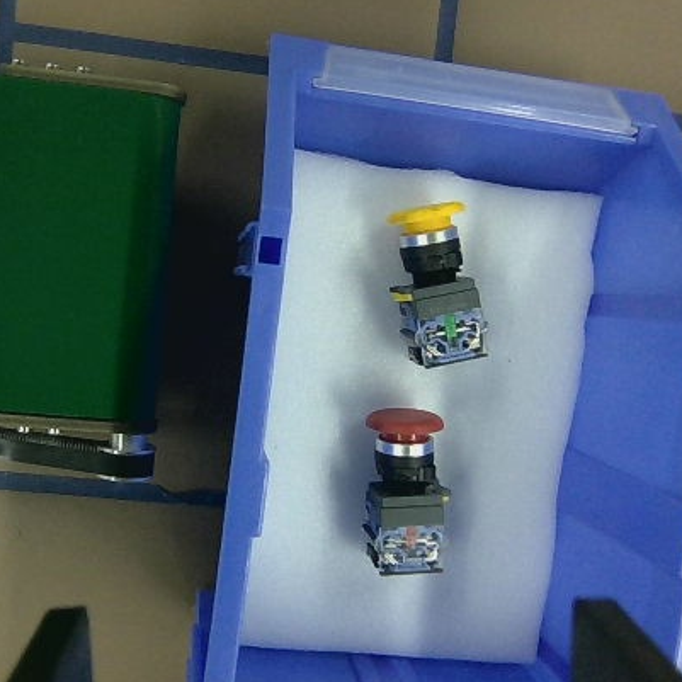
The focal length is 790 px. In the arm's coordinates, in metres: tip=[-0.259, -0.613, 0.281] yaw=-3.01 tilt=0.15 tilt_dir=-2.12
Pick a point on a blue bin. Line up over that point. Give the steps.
Blue bin: at (669, 327)
Where the gripper would land: (265, 487)
Error right in the picture ≈ 0.187 m
Error up in the picture ≈ 0.059 m
Picture right, in the arm's axes = (cos(yaw), sin(yaw)) = (cos(-3.01), sin(-3.01)) = (-0.991, -0.131)
Picture up, in the arm's axes = (-sin(yaw), cos(yaw)) = (0.131, -0.991)
Move = error right × picture right + error up × picture up = 0.187 × (-0.991, -0.131) + 0.059 × (0.131, -0.991) = (-0.178, -0.083) m
Goal = tip + move = (-0.259, -0.613) + (-0.178, -0.083) = (-0.437, -0.696) m
Distance to move = √((-0.178)² + (-0.083)²) = 0.196 m
Already lined up (within 0.02 m)? 0.196 ≥ 0.02, so no
